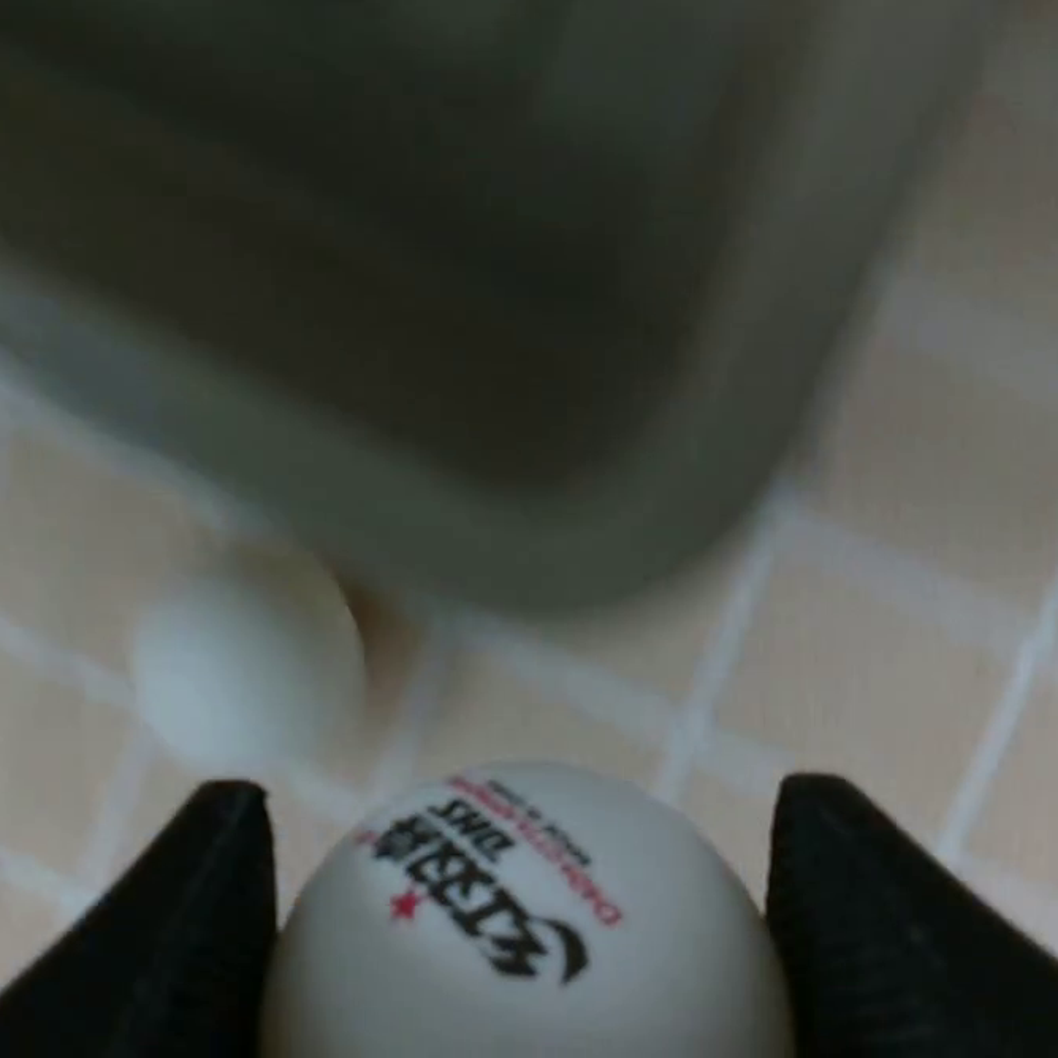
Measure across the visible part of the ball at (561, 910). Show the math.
Real size ≈ 3.4 cm
Opposite edges: (293, 910), (756, 910)
Size in pixels = 756 - 293 = 463 px
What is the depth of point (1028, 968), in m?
0.084
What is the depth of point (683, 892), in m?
0.100
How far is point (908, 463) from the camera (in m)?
0.258
